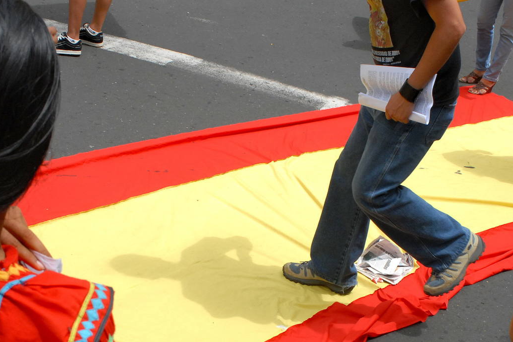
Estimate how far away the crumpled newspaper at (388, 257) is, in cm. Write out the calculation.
Edge pixels: (365, 248), (406, 276)
Physical size ≈ 24.5 cm
Size in the image = √((406 - 365)² + (276 - 248)²) = 50 px
Focal length ≈ 640 px
Distance = focal length · physical size / size in the image = 640 · 24.5 / 50 = 313.6 cm
